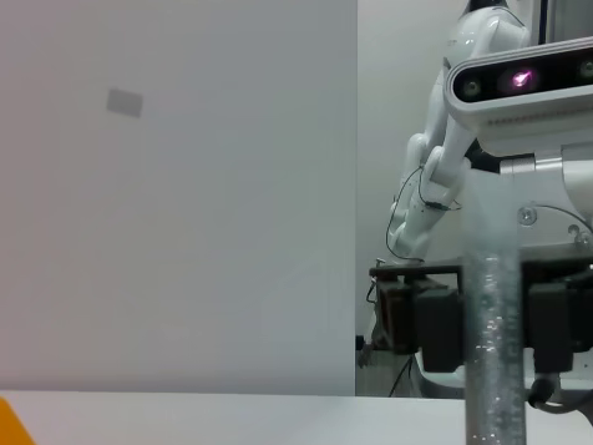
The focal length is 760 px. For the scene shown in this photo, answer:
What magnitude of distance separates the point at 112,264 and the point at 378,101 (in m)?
1.771

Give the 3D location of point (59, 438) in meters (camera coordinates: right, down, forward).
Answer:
(-0.188, 0.172, 0.609)

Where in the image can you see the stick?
(495, 430)

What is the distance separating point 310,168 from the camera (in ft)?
2.177

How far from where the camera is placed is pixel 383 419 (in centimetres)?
63.1

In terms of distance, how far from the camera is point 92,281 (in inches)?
27.25

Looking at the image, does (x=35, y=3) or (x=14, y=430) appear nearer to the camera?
(x=14, y=430)

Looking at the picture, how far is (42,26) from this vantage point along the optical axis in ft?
2.126

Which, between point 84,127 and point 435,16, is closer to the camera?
point 84,127

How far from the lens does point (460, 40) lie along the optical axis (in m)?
1.847

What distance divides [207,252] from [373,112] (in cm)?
175.2

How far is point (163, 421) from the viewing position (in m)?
0.635

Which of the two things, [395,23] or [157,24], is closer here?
[157,24]

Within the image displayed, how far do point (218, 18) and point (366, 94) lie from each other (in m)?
1.754

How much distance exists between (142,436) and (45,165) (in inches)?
9.83

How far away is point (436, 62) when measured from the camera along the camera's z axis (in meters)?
2.329

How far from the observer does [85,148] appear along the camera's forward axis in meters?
0.668

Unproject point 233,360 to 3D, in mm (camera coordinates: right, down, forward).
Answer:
(-58, 128, 703)
